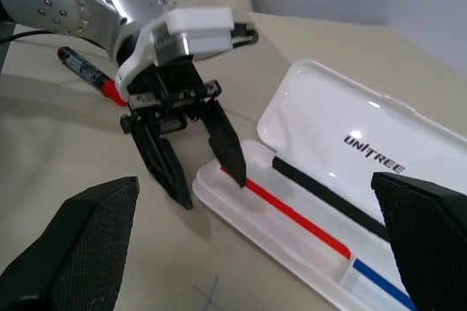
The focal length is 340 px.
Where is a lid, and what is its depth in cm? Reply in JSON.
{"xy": [341, 132], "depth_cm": 30.8}
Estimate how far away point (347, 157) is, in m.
0.31
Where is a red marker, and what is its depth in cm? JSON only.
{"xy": [70, 58], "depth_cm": 38.8}
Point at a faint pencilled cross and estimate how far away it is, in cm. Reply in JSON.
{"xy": [209, 302], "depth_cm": 22.0}
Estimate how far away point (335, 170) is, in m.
0.31
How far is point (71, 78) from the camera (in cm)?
39.4
